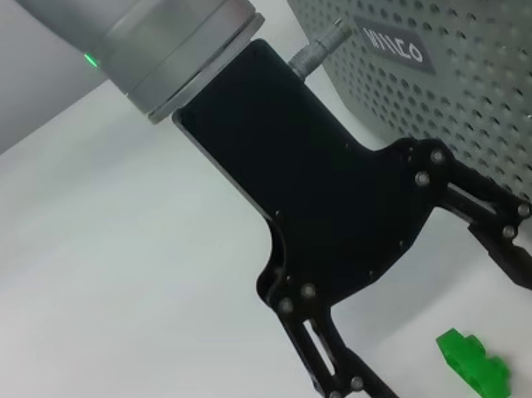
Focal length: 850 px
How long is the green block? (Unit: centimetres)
3.4
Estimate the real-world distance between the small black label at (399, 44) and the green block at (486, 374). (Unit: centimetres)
13.9
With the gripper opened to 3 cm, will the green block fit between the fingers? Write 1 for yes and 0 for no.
1
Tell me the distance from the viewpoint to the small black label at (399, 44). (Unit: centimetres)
36.4
